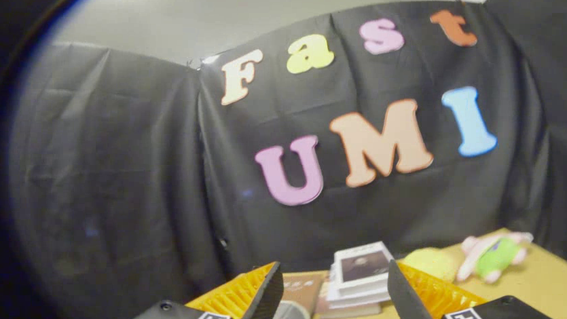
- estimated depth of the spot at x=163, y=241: 80.8cm
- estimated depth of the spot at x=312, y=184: 95.6cm
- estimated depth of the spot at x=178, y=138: 108.5cm
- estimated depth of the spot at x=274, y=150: 104.1cm
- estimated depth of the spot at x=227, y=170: 112.6cm
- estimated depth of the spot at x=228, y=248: 104.5cm
